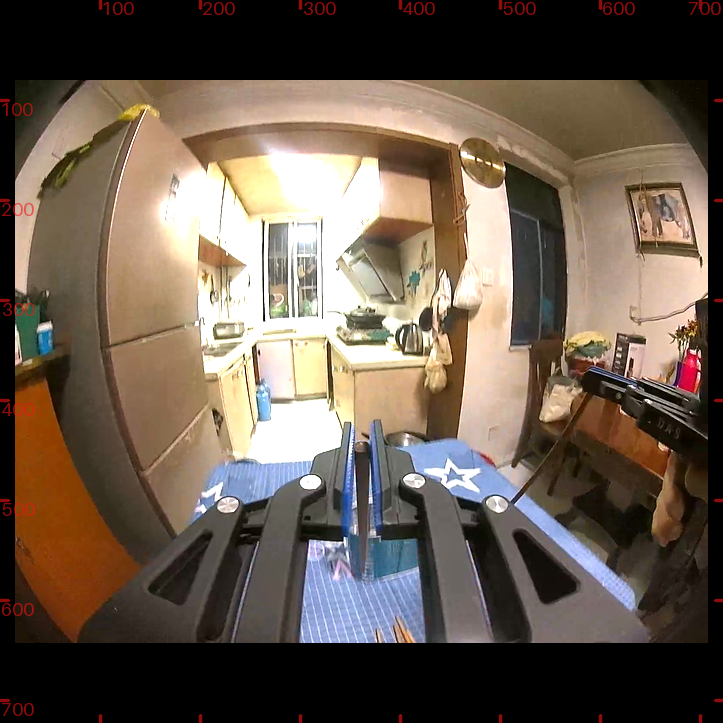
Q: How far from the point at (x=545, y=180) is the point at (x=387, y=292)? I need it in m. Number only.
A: 1.74
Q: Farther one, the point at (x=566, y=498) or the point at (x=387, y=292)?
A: point at (x=387, y=292)
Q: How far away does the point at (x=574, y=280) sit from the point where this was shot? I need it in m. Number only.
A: 1.59
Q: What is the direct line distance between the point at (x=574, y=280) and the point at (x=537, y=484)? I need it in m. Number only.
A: 1.63
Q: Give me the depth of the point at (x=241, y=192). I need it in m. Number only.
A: 2.01
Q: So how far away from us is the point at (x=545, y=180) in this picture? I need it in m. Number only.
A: 1.36
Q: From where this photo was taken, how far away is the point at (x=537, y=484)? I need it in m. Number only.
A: 1.39
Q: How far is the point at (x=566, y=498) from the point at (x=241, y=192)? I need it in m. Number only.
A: 3.68
